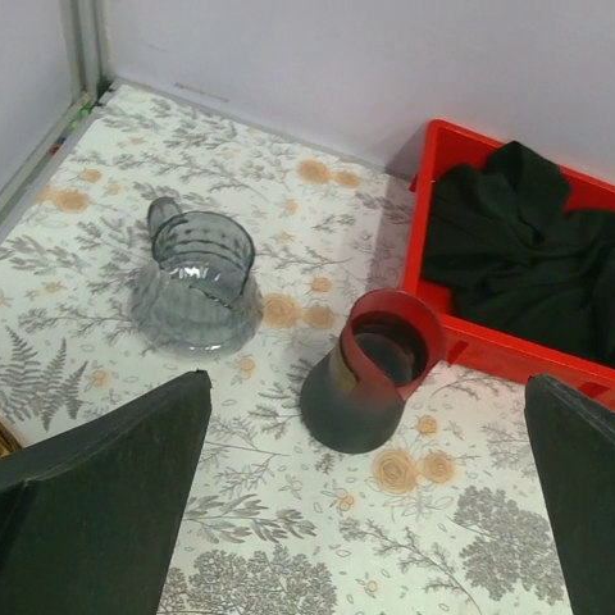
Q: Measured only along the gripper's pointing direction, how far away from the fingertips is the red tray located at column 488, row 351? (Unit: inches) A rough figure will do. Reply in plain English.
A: The red tray lies ahead of the gripper tips, along the gripper axis, by 9 inches.
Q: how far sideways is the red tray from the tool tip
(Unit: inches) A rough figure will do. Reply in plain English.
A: The lateral shift required before the jaws line up with the red tray is 4 inches to the right.
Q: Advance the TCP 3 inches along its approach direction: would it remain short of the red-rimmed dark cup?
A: Yes.
